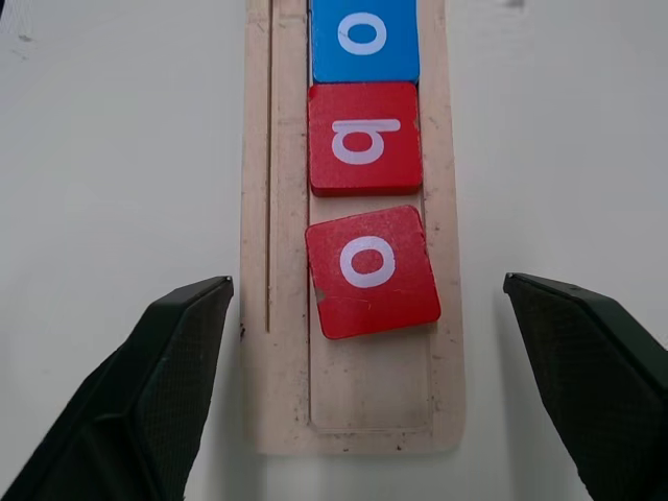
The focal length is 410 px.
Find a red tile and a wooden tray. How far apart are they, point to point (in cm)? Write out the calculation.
Red tile: at (379, 289), depth ≈ 10.1 cm
Wooden tray: at (379, 394), depth ≈ 10.6 cm
Difference across the image ≈ 2.8 cm
Depth difference = 10.6 - 10.1 = 0.5 cm
Distance = sqrt(difference across the image^2 + depth difference^2) = sqrt(2.8^2 + 0.5^2) = 2.8 cm
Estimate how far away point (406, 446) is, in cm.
10.5
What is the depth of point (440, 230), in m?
0.11
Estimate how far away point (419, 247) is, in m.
0.10
